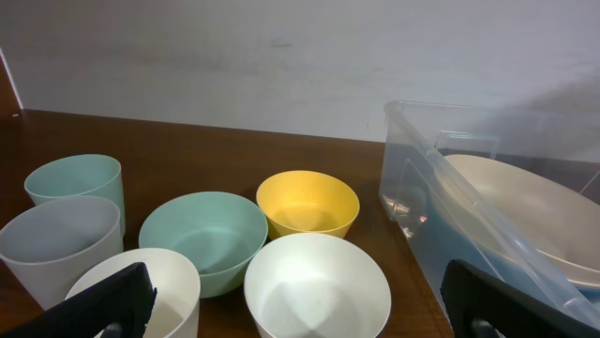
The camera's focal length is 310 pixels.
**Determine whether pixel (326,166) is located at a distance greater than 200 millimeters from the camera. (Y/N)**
Y

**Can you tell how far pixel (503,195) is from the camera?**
403 millimeters

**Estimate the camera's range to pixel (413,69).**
561 millimeters

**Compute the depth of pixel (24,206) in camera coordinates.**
369 millimeters

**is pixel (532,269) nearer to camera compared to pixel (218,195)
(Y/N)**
Y

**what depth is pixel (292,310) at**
271 millimeters

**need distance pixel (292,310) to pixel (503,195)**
321 millimeters

